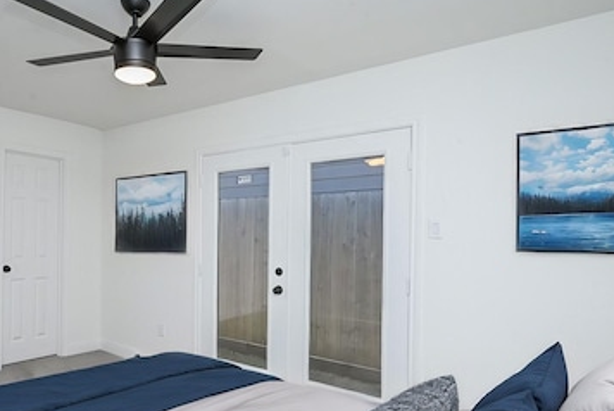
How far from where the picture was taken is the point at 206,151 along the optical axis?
181 inches

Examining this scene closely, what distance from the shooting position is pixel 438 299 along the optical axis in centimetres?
351

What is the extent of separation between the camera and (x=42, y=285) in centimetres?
474

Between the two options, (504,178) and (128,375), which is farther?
(504,178)

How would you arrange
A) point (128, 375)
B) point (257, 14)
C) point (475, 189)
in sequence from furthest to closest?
point (475, 189) → point (257, 14) → point (128, 375)

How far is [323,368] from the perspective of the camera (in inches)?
155

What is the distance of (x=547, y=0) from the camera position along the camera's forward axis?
3.00 metres

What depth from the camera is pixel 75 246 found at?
16.6ft

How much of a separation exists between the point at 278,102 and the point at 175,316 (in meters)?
2.24

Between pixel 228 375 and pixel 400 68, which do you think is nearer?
pixel 228 375

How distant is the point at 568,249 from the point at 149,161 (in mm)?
3702

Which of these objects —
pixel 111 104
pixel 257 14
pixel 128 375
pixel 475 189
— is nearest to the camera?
pixel 128 375

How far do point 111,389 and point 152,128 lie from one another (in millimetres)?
3577

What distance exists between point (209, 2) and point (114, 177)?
315cm

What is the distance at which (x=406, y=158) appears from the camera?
371 cm

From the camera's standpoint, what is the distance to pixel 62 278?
4.89 metres

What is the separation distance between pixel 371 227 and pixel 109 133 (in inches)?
128

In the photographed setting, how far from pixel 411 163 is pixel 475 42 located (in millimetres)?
824

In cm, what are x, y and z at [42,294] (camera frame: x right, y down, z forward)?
(-275, 91, 473)

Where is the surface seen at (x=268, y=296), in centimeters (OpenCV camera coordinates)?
(-35, 78, 421)

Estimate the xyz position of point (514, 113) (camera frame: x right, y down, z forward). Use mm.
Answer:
(1223, -542, 3379)

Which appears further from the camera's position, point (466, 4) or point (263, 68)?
point (263, 68)

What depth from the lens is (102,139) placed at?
542 centimetres
